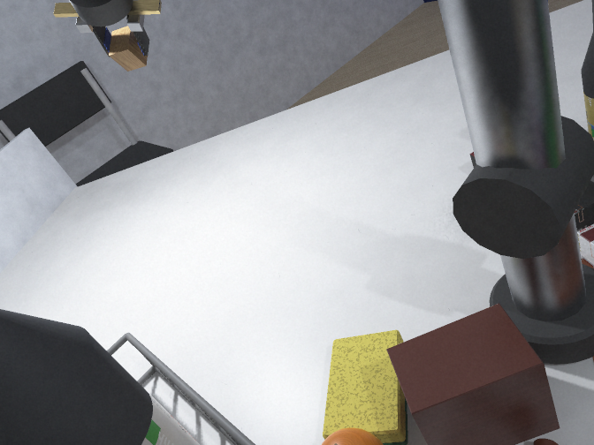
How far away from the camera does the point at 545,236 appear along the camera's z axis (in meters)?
0.34

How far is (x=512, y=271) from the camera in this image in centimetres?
41.2

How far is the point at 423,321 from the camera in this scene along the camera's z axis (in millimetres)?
526

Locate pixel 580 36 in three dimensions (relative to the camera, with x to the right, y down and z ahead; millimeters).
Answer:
(495, -325, 864)

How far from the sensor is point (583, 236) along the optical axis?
1.569 feet

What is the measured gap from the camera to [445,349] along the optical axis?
0.39m

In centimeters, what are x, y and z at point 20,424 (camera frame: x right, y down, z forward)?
(-16.8, 12.2, 29.2)

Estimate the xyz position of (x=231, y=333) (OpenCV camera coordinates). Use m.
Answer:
(-0.087, 0.147, 0.642)

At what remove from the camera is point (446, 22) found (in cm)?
30.4

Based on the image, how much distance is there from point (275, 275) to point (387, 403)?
0.966ft

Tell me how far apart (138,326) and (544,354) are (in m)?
0.56

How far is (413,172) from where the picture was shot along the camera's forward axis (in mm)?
755

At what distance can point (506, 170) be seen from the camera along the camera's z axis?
0.34 m

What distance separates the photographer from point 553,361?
0.42 meters
